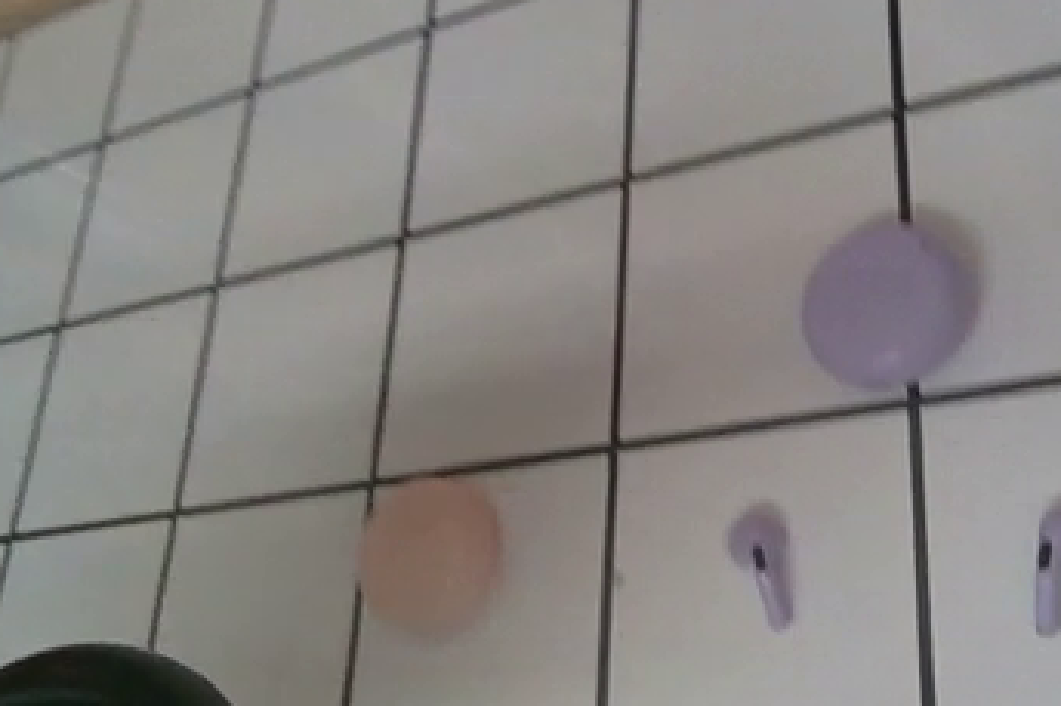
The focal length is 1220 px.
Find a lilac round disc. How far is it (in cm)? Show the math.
Position in the image: (889, 300)
Edge pixels: (824, 367), (944, 247)
Span in pixels = √((944 - 824)² + (367 - 247)²) = 170 px
Real span ≈ 4.8 cm
Depth = focal length × real span / span in pixels = 1220 × 4.8 / 170 = 34.4 cm
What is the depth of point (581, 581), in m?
0.382
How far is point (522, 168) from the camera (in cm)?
45.7
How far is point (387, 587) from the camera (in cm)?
39.5
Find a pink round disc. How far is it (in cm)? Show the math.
Position in the image: (430, 553)
Edge pixels: (428, 479), (428, 636)
Span in pixels = 636 - 479 = 157 px
Real span ≈ 5.1 cm
Depth = focal length × real span / span in pixels = 1220 × 5.1 / 157 = 39.6 cm
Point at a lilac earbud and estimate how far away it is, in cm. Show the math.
Position in the image: (760, 537)
Edge pixels: (756, 507), (762, 608)
Span in pixels = √((762 - 756)² + (608 - 507)²) = 101 px
Real span ≈ 3.1 cm
Depth = focal length × real span / span in pixels = 1220 × 3.1 / 101 = 37.4 cm
